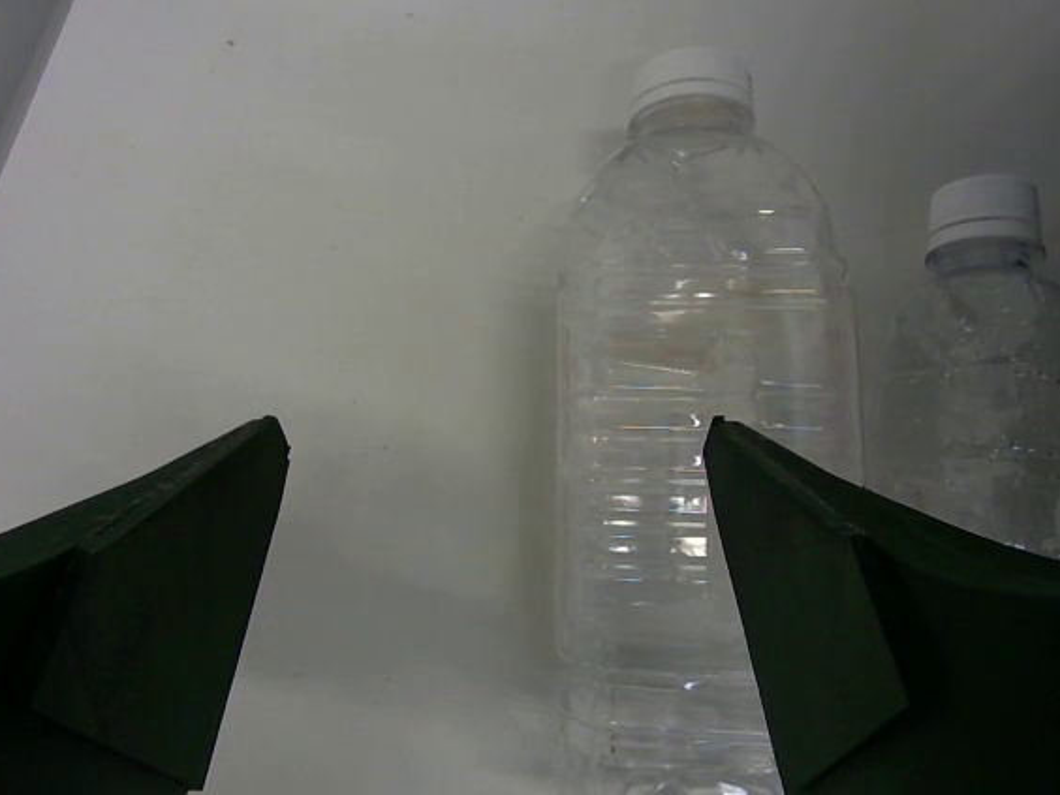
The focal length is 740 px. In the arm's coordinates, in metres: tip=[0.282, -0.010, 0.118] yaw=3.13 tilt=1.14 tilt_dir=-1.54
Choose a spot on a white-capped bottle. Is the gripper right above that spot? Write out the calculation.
White-capped bottle: at (709, 305)
Spot straight below the gripper: (536, 483)
Error right in the picture ≈ 0.054 m
Error up in the picture ≈ 0.043 m
Picture right, in the arm's axes = (cos(yaw), sin(yaw)) = (cos(3.13), sin(3.13)) = (-1.000, 0.012)
Picture up, in the arm's axes = (-sin(yaw), cos(yaw)) = (-0.012, -1.000)
Move = error right × picture right + error up × picture up = 0.054 × (-1.000, 0.012) + 0.043 × (-0.012, -1.000) = (-0.055, -0.042) m
Target = tip + move = (0.282, -0.010) + (-0.055, -0.042) = (0.227, -0.052) m
Length of the move = √((-0.055)² + (-0.042)²) = 0.069 m
Lined up (within 0.02 m)? 0.069 ≥ 0.02, so no
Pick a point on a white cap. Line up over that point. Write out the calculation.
White cap: at (696, 70)
Spot straight below the gripper: (536, 483)
Error right in the picture ≈ 0.055 m
Error up in the picture ≈ 0.116 m
Picture right, in the arm's axes = (cos(yaw), sin(yaw)) = (cos(3.13), sin(3.13)) = (-1.000, 0.012)
Picture up, in the arm's axes = (-sin(yaw), cos(yaw)) = (-0.012, -1.000)
Move = error right × picture right + error up × picture up = 0.055 × (-1.000, 0.012) + 0.116 × (-0.012, -1.000) = (-0.056, -0.115) m
Target = tip + move = (0.282, -0.010) + (-0.056, -0.115) = (0.226, -0.125) m
Length of the move = √((-0.056)² + (-0.115)²) = 0.128 m
Lined up already (within 0.02 m)? 0.128 ≥ 0.02, so no
